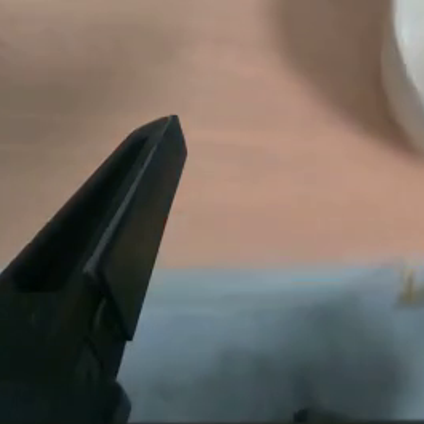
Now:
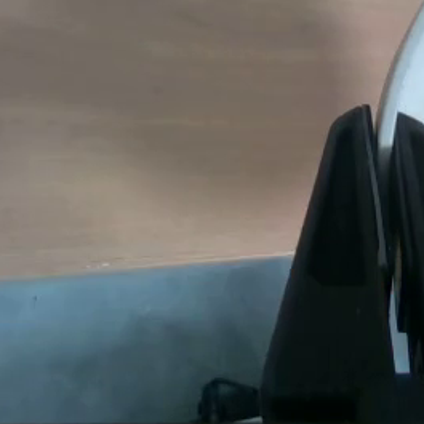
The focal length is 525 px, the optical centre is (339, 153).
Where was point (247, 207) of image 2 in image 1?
[389, 214]
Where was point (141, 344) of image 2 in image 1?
[231, 378]
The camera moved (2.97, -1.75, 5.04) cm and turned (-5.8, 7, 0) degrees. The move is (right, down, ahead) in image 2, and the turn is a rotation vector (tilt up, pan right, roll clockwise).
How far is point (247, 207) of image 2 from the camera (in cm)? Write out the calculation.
Same point in image 1: (389, 214)
Lens distortion: small
With the camera's turn undone = (389, 214) rotated by (5.8, -7, 0) degrees = (325, 160)
Disparity in x = 325 − 247 = 78 px
Pixels from centre = 325 − 339 = -14 px
Depth = (focal length × move right − pixels from centre × move ahead) ÷ disparity = (525 × 2.97 − (-14) × 5.04) ÷ 78 = (1559.25 − (-70.56)) ÷ 78 = 1629.81 ÷ 78 = 20.9 cm
